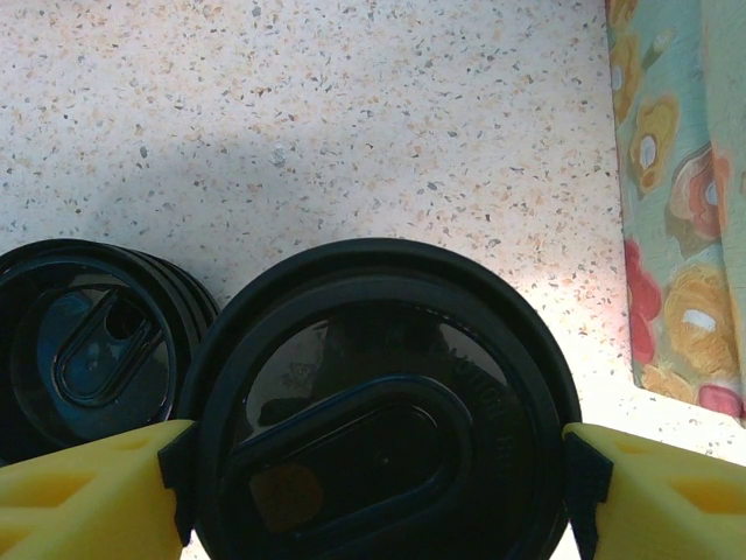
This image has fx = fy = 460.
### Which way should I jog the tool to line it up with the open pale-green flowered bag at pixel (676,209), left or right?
Right

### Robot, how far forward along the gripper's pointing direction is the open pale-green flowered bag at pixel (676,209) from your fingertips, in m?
0.097 meters

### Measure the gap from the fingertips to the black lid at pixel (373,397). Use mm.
11 millimeters

